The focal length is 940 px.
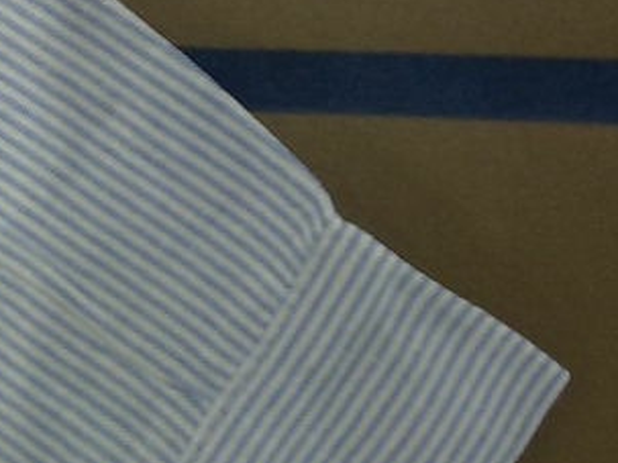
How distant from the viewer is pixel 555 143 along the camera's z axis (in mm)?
151

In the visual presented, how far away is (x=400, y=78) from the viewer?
0.150 m

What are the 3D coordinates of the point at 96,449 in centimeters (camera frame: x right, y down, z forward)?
(-3.4, 3.5, 15.1)

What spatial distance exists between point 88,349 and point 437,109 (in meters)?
0.068

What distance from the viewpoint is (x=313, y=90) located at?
150mm

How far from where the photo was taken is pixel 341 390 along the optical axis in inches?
5.90

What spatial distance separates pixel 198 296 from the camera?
15.1cm

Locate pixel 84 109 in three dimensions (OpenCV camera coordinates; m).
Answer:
(-0.036, -0.020, 0.149)

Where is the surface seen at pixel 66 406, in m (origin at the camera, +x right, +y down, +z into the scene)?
(-0.039, 0.028, 0.151)

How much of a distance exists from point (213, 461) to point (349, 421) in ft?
0.074

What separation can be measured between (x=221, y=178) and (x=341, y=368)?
3.5 cm

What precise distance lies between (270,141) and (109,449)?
0.184 ft

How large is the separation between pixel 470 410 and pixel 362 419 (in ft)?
0.055

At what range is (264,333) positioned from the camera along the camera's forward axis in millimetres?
150

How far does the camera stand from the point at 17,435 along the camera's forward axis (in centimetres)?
15.0

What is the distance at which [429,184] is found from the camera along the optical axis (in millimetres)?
151

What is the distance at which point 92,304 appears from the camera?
151 mm
